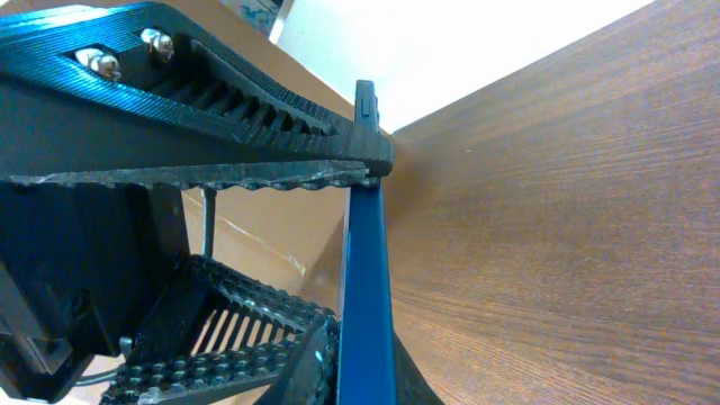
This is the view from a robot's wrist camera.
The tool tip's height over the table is 21.1 centimetres.
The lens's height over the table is 25.9 centimetres.
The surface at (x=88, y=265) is 27.6 centimetres above the table.
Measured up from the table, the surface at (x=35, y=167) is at 28.8 centimetres.
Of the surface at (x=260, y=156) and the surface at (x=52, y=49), the surface at (x=260, y=156) is lower.
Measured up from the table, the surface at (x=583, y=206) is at 0.0 centimetres.
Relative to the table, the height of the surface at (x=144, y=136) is 27.6 centimetres.
